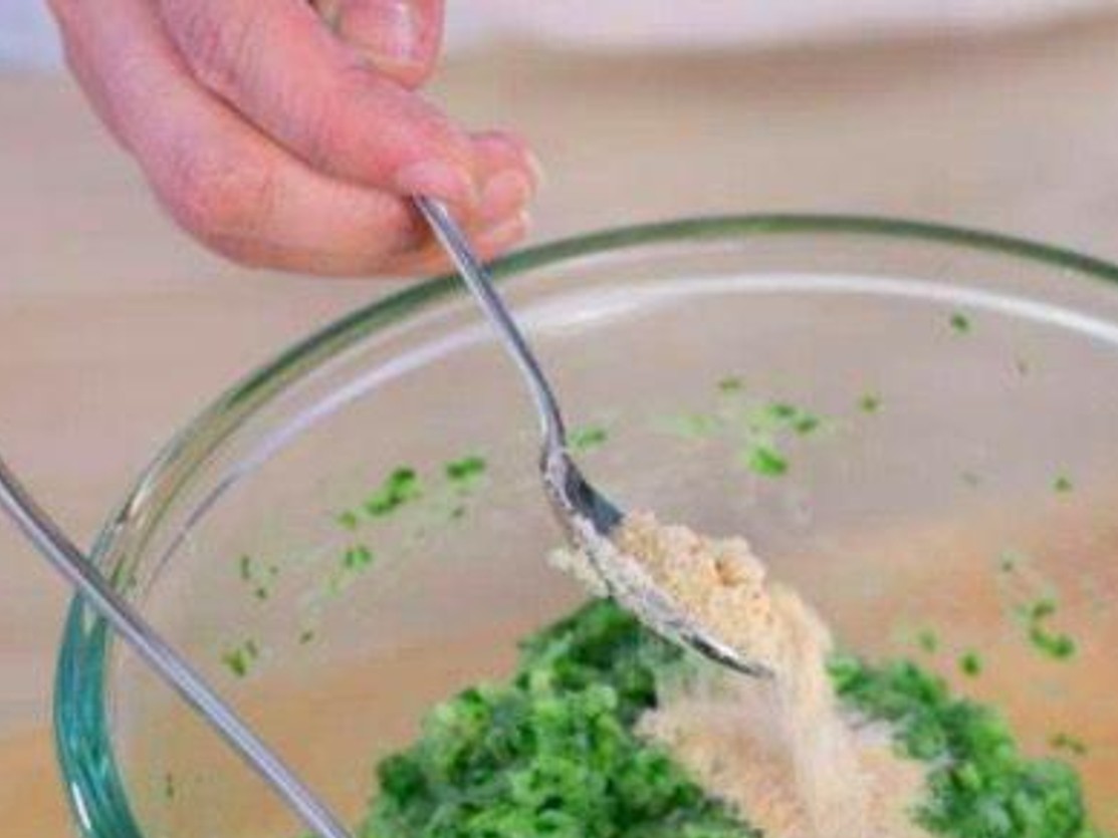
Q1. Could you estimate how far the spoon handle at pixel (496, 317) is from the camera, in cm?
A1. Somewhere near 68.1 centimeters.

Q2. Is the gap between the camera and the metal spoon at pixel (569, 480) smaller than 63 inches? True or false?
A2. True.

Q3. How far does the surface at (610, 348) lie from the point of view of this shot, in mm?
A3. Somewhere near 743 millimeters.

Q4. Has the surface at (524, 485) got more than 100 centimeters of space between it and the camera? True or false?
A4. False.

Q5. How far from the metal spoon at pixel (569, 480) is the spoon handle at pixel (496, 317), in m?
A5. It comes to 0.033 meters.

